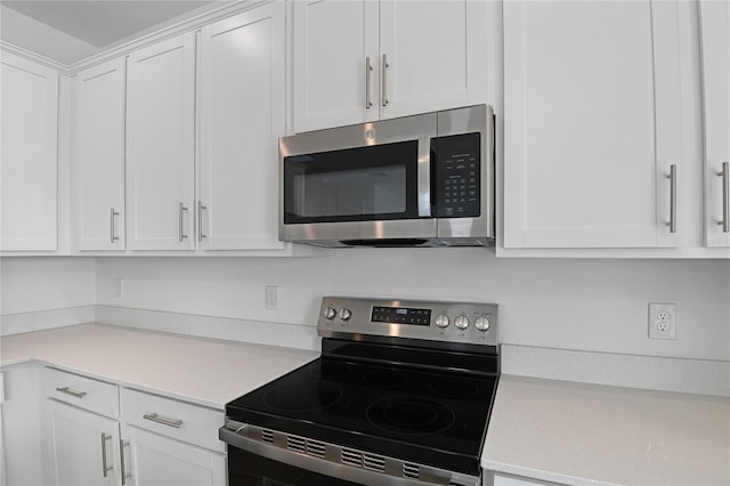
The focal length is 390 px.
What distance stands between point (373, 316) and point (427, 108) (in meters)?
0.84

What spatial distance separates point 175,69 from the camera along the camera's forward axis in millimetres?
1788

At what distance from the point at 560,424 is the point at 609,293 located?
52 cm

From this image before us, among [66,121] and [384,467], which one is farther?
[66,121]

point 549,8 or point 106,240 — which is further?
point 106,240

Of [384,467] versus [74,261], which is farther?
[74,261]

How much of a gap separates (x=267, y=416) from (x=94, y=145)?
1.83 meters

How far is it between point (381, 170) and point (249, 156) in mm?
626

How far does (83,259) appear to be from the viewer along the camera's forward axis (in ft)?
8.36

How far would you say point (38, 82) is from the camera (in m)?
2.04

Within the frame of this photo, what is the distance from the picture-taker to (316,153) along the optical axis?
4.62 ft

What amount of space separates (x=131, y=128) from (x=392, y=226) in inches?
59.4

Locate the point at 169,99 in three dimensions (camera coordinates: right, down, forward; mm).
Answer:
(-912, -668, 1813)

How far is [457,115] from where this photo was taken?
1188 mm

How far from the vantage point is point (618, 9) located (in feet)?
3.43

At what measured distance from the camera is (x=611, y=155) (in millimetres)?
1051

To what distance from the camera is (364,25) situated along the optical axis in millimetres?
1357

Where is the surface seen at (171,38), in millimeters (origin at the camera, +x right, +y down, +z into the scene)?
(-896, -949, 1802)

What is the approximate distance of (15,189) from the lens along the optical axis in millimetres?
1970

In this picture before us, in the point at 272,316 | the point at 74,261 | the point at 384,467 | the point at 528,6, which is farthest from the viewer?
the point at 74,261

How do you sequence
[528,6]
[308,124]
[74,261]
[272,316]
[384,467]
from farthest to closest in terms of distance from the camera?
[74,261] → [272,316] → [308,124] → [528,6] → [384,467]

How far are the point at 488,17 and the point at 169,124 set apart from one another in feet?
4.74

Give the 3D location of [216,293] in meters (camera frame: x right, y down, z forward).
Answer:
(-0.81, 0.28, 2.11)
